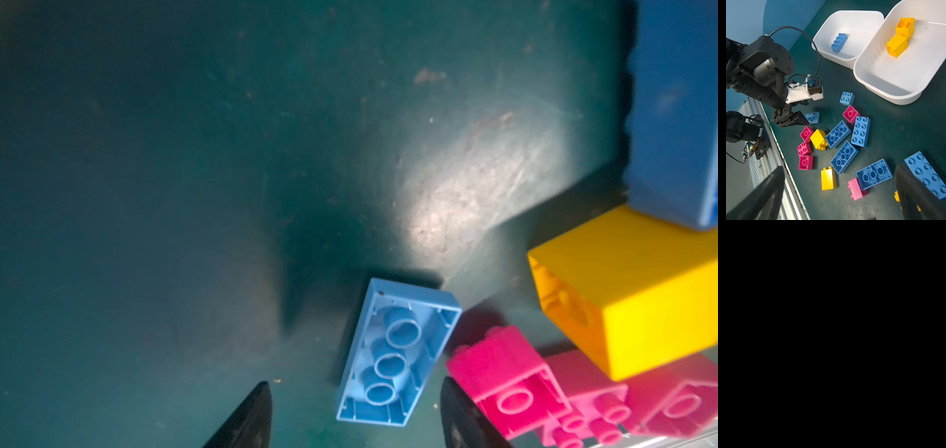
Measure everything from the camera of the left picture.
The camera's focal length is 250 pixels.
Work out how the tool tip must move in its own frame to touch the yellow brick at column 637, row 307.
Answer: Right: 7.8 cm, up: 4.3 cm and back: 0.8 cm.
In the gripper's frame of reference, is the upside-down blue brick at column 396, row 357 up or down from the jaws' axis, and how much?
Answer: Up: 0.5 cm.
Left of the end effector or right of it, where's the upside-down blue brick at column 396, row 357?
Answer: Right.
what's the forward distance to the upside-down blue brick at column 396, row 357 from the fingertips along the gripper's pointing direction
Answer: About 1.0 cm.
